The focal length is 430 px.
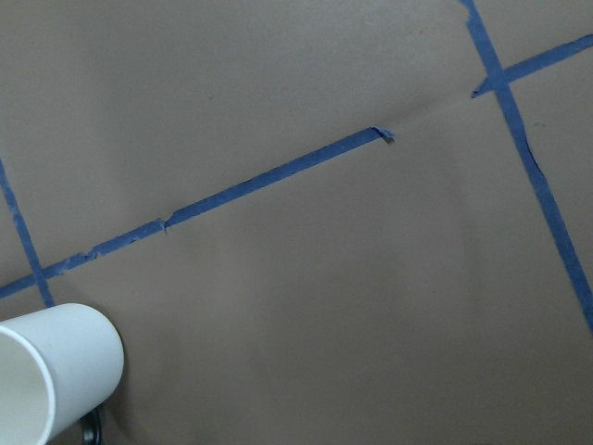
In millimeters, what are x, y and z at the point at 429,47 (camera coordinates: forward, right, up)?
(298, 92, 121)

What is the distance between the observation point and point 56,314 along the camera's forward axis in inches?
12.58

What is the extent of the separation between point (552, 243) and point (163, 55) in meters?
0.32

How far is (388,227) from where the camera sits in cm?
30.8

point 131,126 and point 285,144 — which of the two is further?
point 131,126

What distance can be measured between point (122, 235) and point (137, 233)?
1.4cm

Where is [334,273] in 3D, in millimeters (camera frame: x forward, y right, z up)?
(318, 27, -39)

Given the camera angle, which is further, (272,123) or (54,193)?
(54,193)

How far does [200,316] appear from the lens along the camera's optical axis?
340 millimetres

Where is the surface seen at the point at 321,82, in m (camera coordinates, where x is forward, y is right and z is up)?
(0.314, 0.017, 0.102)

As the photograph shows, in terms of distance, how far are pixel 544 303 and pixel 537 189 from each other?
0.254 feet

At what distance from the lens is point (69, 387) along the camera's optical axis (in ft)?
0.94

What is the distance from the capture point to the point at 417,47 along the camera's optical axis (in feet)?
0.98

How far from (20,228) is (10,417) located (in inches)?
6.00

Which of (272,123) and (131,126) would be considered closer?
(272,123)

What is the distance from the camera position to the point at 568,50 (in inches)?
11.06

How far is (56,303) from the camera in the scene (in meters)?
0.37

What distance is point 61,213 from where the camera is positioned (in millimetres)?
361

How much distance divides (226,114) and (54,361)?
208 mm

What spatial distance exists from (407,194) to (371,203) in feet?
0.09

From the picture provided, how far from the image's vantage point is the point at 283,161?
0.32 metres
